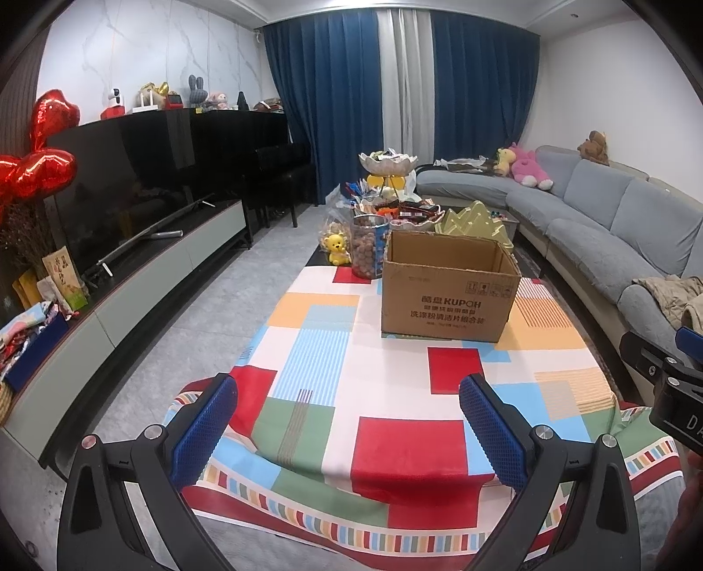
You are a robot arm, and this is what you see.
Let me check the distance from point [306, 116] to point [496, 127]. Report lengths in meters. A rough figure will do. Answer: 2.1
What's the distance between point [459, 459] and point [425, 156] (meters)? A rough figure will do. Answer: 2.9
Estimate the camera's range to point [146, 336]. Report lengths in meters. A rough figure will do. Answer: 1.1
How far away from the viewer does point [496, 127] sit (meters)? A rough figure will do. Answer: 2.2
